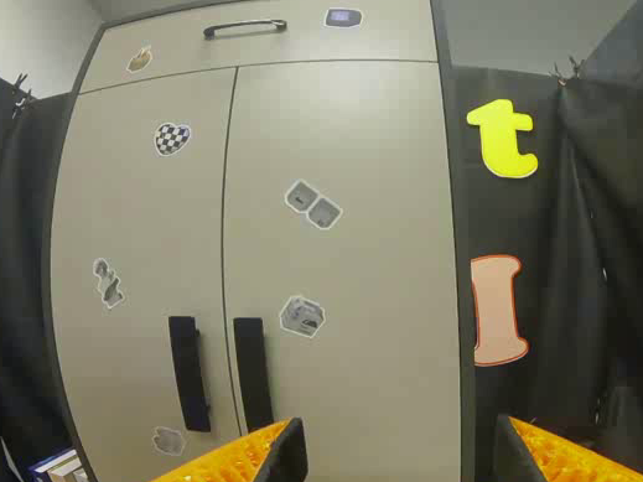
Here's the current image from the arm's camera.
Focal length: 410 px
Give a pixel on the grey double-door shoe cabinet, and its distance along the optical axis in cm. (336, 299), 41.9 cm
Locate a handle and estimate the distance from the camera (cm). (248, 25), 48.8 cm
